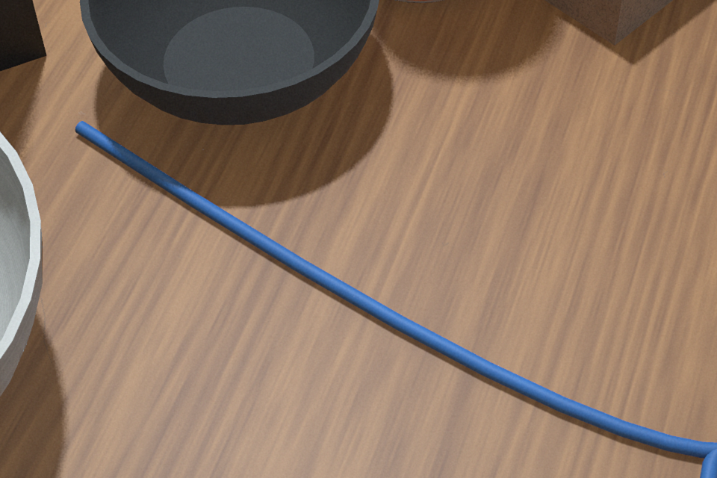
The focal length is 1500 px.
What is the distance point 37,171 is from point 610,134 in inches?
7.95

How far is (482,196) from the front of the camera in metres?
0.515

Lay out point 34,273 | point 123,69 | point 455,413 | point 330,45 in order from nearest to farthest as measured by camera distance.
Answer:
point 34,273
point 455,413
point 123,69
point 330,45

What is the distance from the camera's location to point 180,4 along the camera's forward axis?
564mm

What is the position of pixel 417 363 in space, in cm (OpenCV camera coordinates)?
(1.8, 3.9, 47.4)

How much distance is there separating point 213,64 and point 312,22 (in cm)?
4.1

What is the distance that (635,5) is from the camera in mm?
551

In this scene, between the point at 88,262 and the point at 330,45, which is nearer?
the point at 88,262

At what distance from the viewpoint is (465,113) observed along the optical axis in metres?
0.539

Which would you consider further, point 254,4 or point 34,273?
point 254,4

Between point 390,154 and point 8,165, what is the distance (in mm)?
137

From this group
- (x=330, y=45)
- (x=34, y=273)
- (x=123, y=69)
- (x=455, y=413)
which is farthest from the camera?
(x=330, y=45)

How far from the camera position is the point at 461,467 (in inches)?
17.74

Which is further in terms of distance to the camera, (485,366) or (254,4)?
(254,4)

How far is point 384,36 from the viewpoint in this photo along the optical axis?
56.4 cm

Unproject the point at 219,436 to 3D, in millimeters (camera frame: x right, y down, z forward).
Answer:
(-42, 60, 459)

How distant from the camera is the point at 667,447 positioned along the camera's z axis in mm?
450

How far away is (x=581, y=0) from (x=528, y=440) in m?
0.183

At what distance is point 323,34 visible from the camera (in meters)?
0.554

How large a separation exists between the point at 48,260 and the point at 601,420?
0.622 feet

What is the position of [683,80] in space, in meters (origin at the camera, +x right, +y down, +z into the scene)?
(0.118, -0.058, 0.547)

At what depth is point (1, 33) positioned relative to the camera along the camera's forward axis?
54.4 cm

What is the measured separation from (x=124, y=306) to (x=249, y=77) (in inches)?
4.15
